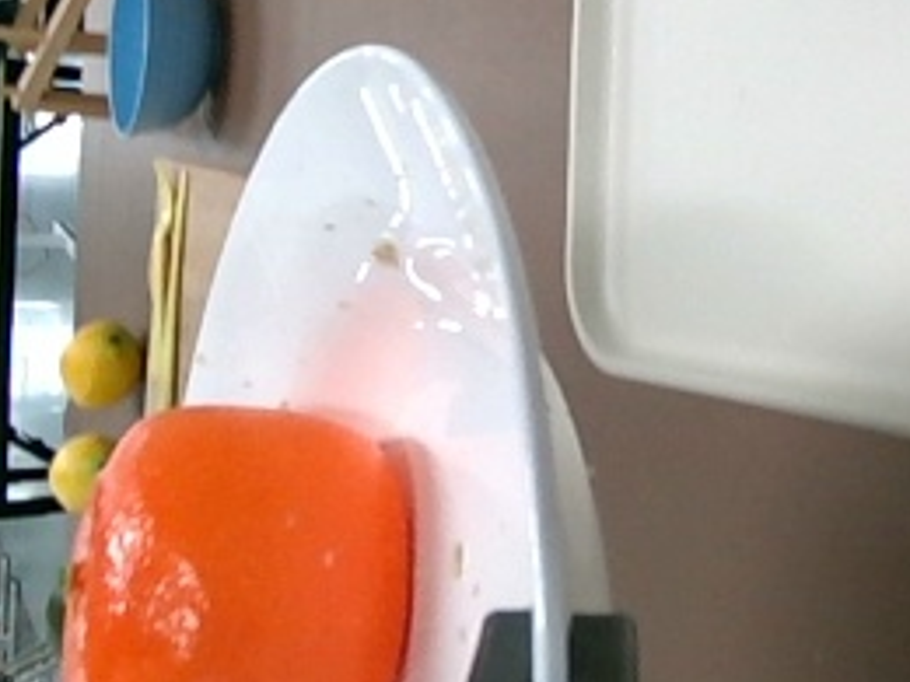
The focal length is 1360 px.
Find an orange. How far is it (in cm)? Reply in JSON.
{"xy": [243, 547], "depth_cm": 22.7}
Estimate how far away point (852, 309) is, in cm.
35.8
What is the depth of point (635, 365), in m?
0.433
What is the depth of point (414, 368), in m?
0.247
